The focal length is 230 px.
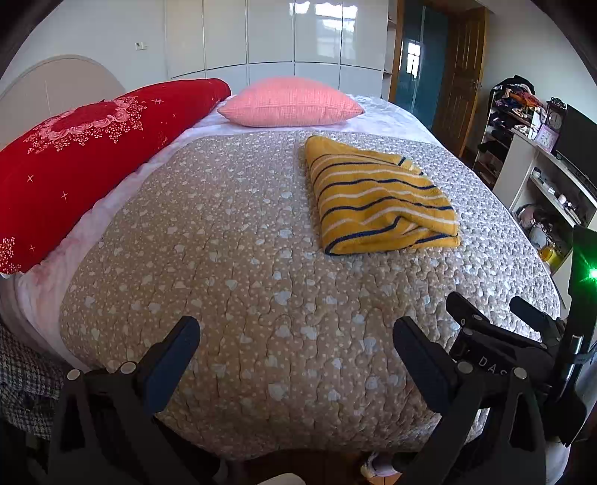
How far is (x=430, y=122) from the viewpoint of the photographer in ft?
8.64

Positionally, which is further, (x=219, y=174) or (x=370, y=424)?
(x=219, y=174)

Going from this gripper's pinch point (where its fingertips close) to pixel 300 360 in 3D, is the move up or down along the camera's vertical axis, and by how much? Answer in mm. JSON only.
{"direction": "down", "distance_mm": 69}

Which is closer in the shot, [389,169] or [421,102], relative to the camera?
[389,169]

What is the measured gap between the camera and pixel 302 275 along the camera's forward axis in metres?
0.27

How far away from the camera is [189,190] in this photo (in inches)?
16.01

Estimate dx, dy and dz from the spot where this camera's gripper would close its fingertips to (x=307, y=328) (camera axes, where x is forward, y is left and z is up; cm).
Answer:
(9.2, -1.2, -4.3)

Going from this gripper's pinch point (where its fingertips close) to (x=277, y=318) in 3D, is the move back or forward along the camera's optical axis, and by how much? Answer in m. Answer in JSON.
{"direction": "forward", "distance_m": 0.101}

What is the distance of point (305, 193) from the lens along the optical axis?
1.267 ft

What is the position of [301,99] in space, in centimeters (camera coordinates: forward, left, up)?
(57.2, -1.7, 44.7)

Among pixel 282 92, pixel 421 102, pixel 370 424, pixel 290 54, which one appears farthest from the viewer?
pixel 421 102

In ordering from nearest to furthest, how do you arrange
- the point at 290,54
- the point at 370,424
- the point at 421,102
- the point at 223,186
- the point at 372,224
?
the point at 370,424
the point at 372,224
the point at 223,186
the point at 290,54
the point at 421,102

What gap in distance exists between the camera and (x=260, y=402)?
0.18 metres

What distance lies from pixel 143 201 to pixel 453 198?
2.099 feet

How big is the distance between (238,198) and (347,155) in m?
0.20

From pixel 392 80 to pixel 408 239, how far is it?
2990 mm

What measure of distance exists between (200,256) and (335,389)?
230 millimetres

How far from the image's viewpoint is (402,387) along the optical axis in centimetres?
18.0

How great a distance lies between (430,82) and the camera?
85.53 inches

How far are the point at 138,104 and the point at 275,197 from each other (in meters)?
0.54

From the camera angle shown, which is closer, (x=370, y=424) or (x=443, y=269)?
(x=370, y=424)

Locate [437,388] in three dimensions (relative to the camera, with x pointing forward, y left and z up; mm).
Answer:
(62, -52, -51)

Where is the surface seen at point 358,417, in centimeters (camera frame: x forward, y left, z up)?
(16.5, -5.8, -15.3)

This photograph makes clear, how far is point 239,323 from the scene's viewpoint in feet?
0.74

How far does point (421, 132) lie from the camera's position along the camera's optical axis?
2.495ft

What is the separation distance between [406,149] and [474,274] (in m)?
0.46

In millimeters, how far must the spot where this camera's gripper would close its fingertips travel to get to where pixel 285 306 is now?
114
